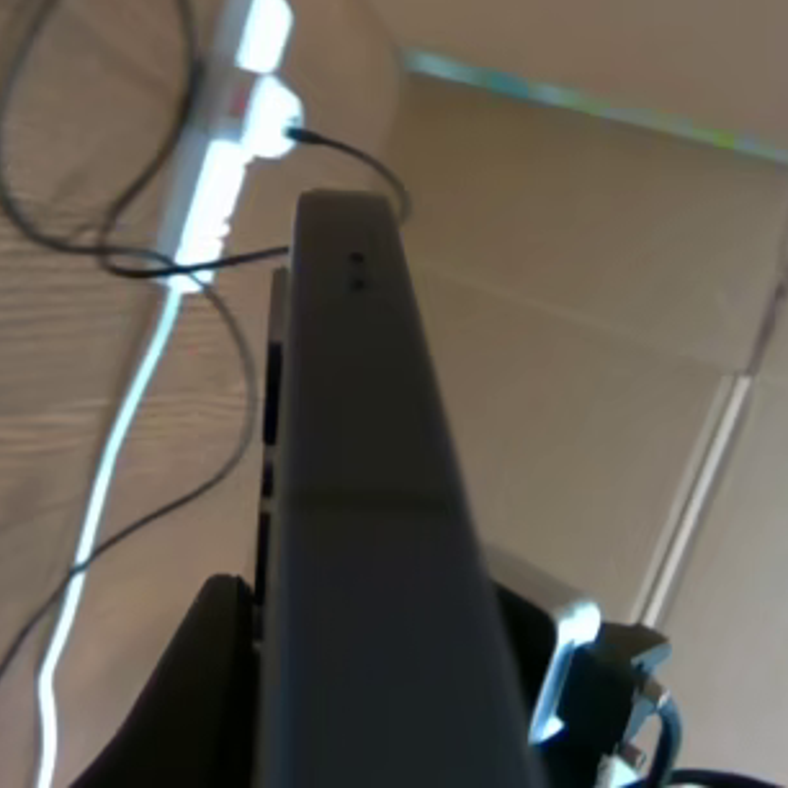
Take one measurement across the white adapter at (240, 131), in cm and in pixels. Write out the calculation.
Actual size ≈ 6.7 cm
Opposite edges: (191, 116), (290, 146)
Size in pixels = √((290 - 191)² + (146 - 116)²) = 103 px
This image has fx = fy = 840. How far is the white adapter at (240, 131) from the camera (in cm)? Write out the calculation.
Depth = focal length · actual size / size in pixels = 840 · 6.7 / 103 = 54.6 cm
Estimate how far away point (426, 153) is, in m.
0.966
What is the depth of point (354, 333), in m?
0.099
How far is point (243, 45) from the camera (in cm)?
54.3
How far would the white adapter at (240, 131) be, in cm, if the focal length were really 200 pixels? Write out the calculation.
Depth = focal length · actual size / size in pixels = 200 · 6.7 / 103 = 13.0 cm
